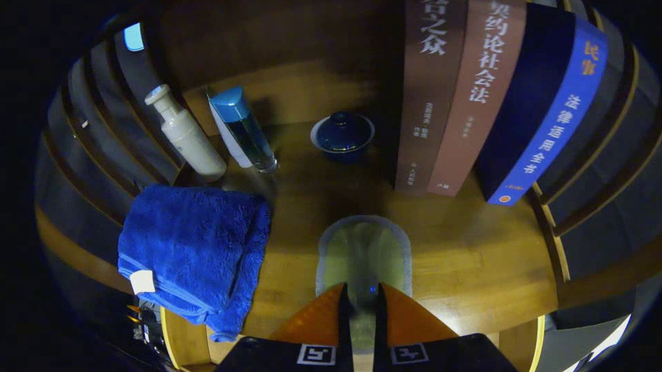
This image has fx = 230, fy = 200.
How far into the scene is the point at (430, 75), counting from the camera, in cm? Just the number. 11.6
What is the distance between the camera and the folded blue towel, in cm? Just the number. 17.6
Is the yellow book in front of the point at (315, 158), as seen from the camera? No yellow book in this image
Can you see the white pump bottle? Yes
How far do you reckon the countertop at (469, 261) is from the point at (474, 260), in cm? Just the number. 0.6
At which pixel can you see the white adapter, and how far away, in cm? Not in the image
